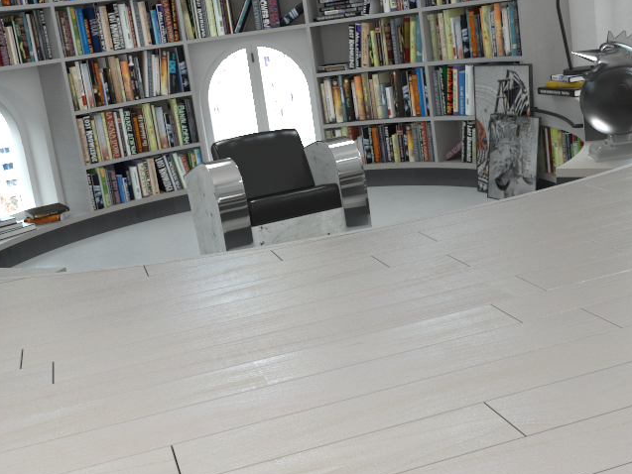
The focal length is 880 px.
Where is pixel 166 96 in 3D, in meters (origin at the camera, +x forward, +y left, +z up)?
(6.56, 1.12, 1.05)

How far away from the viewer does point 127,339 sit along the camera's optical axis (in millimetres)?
1896

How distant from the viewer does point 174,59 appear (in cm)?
657

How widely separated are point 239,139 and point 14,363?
129 inches

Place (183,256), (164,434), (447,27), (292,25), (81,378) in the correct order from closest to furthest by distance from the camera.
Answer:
(164,434)
(81,378)
(183,256)
(447,27)
(292,25)

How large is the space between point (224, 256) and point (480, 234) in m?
0.71

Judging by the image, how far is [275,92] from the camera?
105 feet

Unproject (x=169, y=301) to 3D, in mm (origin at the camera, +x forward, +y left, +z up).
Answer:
(2121, 352, -155)

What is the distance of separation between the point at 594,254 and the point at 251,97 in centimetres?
3017

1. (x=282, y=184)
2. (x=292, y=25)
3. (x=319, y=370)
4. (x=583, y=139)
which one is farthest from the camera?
(x=292, y=25)

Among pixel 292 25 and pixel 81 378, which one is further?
pixel 292 25

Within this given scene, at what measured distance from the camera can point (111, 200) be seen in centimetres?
649

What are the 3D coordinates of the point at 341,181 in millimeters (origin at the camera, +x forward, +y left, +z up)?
(4641, -136, 292)

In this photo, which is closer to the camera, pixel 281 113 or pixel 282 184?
pixel 282 184

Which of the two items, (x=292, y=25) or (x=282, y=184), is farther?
(x=292, y=25)

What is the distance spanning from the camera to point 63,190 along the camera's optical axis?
21.5 ft

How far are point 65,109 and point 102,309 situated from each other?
4405 millimetres

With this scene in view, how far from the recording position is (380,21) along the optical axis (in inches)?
252

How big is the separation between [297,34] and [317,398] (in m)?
5.76

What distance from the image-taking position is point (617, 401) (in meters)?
1.31

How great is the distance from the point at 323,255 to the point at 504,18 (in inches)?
148

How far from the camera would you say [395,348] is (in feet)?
5.36

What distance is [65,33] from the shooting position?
20.3 feet
